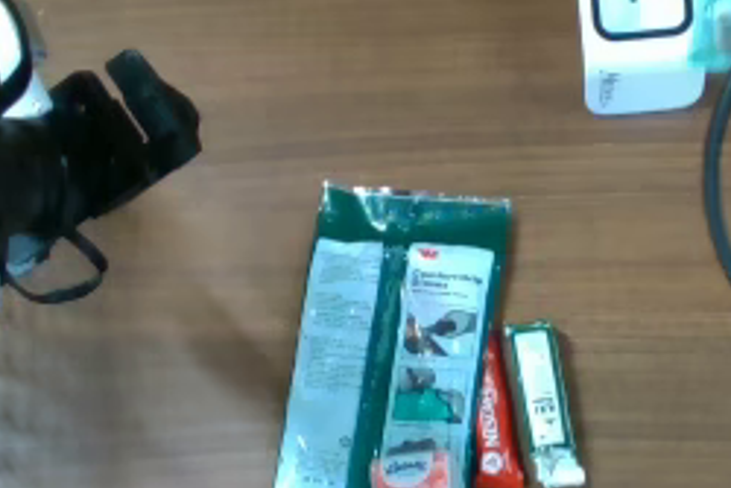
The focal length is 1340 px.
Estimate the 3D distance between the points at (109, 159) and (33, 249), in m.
0.071
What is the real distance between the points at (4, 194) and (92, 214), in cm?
15.3
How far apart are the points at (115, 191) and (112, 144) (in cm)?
2.5
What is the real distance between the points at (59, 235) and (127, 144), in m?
0.066
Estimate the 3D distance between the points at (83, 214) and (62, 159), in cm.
5.0
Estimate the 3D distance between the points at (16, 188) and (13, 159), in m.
0.015
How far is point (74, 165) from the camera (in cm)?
69.9
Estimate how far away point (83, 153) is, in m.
0.712
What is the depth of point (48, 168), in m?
0.673
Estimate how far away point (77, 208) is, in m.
0.716
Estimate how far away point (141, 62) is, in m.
0.734
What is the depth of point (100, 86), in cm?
71.7
